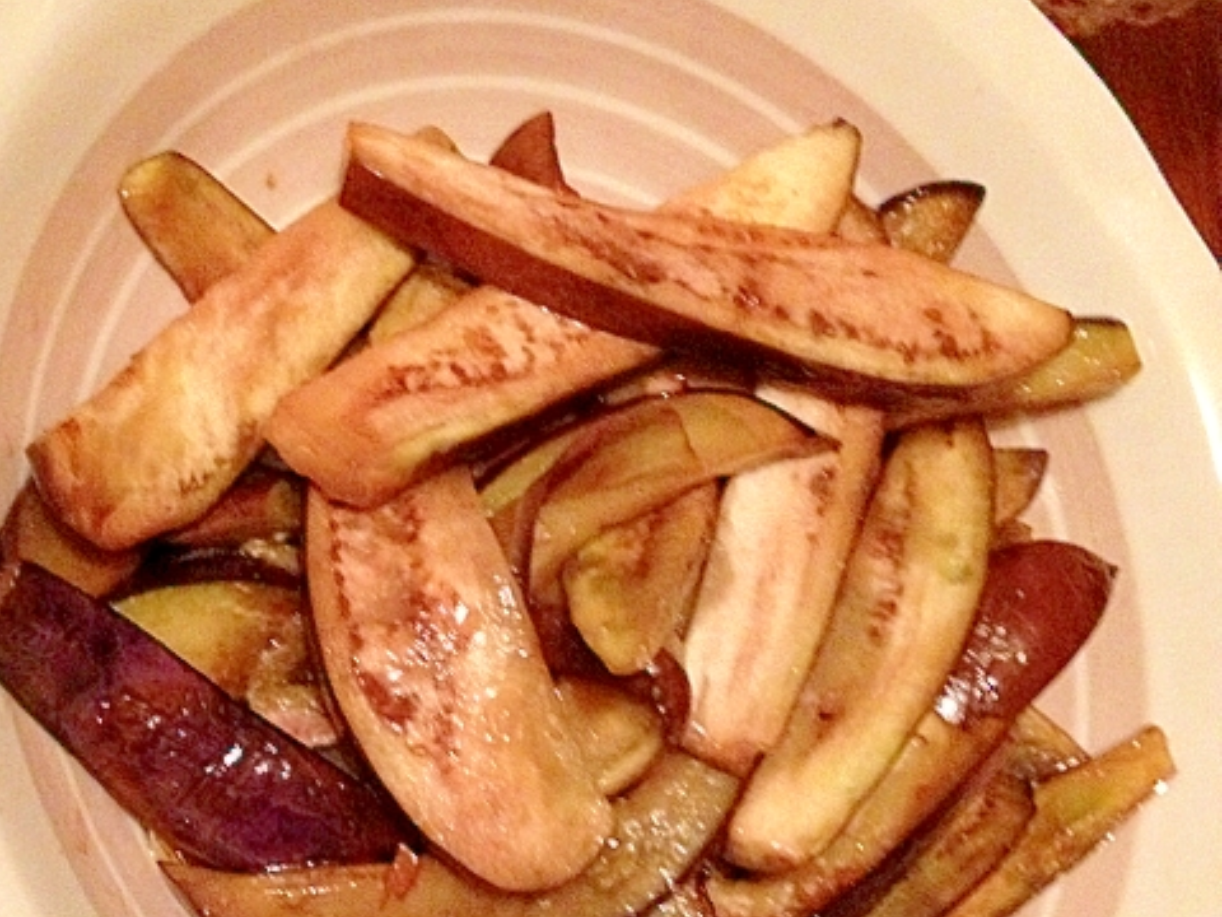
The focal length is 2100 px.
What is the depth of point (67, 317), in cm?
33.3
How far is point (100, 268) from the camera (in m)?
0.34
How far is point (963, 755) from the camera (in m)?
0.34
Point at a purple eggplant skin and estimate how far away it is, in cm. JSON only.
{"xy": [174, 734], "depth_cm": 30.9}
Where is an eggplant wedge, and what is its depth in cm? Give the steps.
Pixel: (703, 276)
Opposite edges: (342, 189), (1055, 352)
Size in pixels = √((1055 - 342)² + (352 - 189)²) = 731 px
True size ≈ 11.2 cm
Distance = focal length × true size / size in pixels = 2100 × 11.2 / 731 = 32.2 cm
